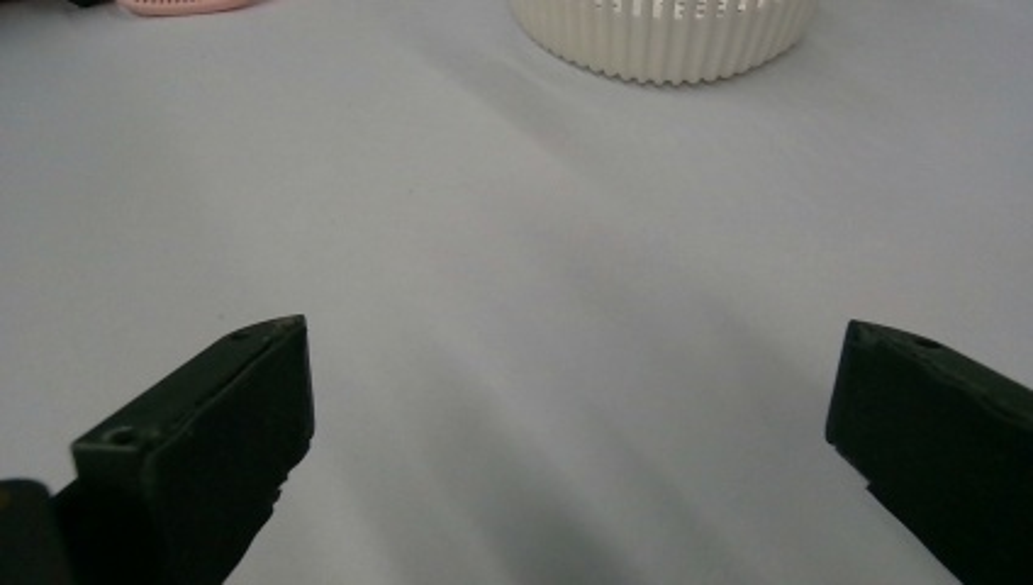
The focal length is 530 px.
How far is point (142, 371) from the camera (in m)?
0.176
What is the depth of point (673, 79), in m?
0.221
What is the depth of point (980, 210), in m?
0.175
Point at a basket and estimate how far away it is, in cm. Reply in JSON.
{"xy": [663, 37], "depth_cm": 20.7}
